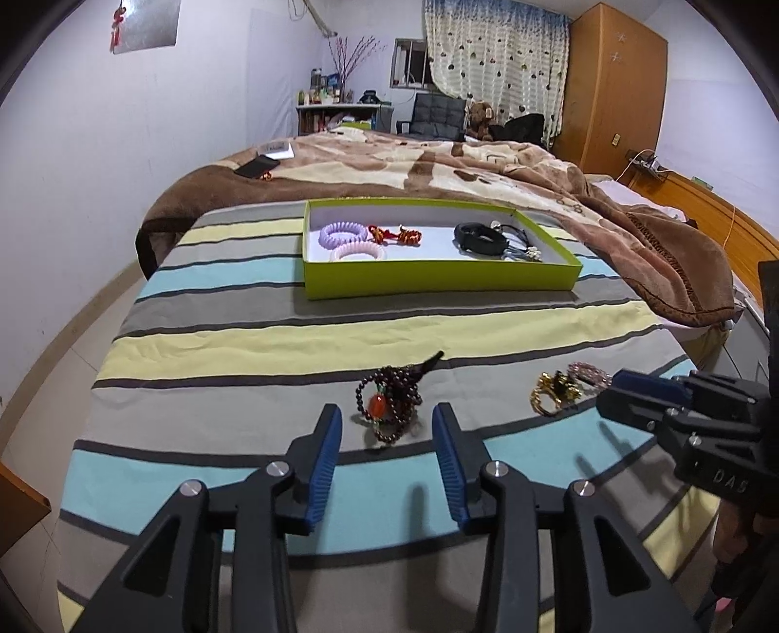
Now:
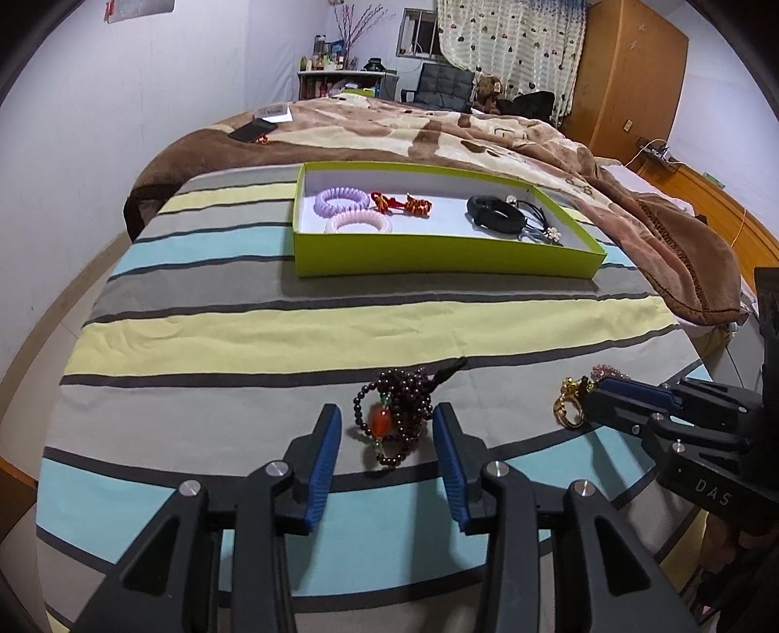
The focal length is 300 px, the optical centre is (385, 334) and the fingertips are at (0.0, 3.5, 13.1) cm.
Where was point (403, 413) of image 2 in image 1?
[396, 400]
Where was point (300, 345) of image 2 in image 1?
[310, 353]
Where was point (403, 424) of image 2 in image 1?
[396, 409]
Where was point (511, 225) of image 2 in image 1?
[495, 247]
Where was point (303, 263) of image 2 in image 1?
[312, 288]
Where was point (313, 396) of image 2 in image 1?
[322, 391]
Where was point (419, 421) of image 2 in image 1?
[410, 407]
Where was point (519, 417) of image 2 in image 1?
[499, 405]
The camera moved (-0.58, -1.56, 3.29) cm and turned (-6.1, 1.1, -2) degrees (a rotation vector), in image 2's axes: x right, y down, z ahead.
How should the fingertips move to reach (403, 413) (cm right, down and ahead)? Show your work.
Match in image 1: (396, 400)
Lens distortion: small
With the camera's turn undone = (396, 400) rotated by (6.1, -1.1, 2) degrees = (388, 367)
Parallax in y = 367 - 413 = -46 px
Pixels from centre = 367 - 334 = 33 px
Depth = (focal length × move down - pixels from centre × move ahead) / parallax = (300 × (-1.56) - 33 × 3.29) / (-46) = (-468 - 108.57) / (-46) = -576.57 / (-46) = 12.5 cm
Right of the camera = (x - centre x) × depth / focal length = (403 - 385) × 12.5 / 300 = 0.8 cm
Down from the camera = (y - centre y) × depth / focal length = (413 - 334) × 12.5 / 300 = 3.3 cm
Offset = (right, down, depth) - fingertips = (0.8, 3.3, 12.5) - (0.0, 3.5, 13.1) = (0.8, -0.2, -0.6) cm
Between the fingers? yes
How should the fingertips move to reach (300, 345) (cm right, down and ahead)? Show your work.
Match in image 1: (310, 353)
Lens distortion: small
With the camera's turn undone = (310, 353) rotated by (6.1, -1.1, 2) degrees = (304, 318)
Parallax in y = 318 - 345 = -27 px
Pixels from centre = 318 - 334 = -16 px
Depth = (focal length × move down - pixels from centre × move ahead) / parallax = (300 × (-1.56) - (-16) × 3.29) / (-27) = (-468 - (-52.64)) / (-27) = -415.36 / (-27) = 15.4 cm
Right of the camera = (x - centre x) × depth / focal length = (300 - 385) × 15.4 / 300 = -4.4 cm
Down from the camera = (y - centre y) × depth / focal length = (345 - 334) × 15.4 / 300 = 0.6 cm
Offset = (right, down, depth) - fingertips = (-4.4, 0.6, 15.4) - (0.0, 3.5, 13.1) = (-4.4, -2.9, 2.3) cm
Between the fingers? no
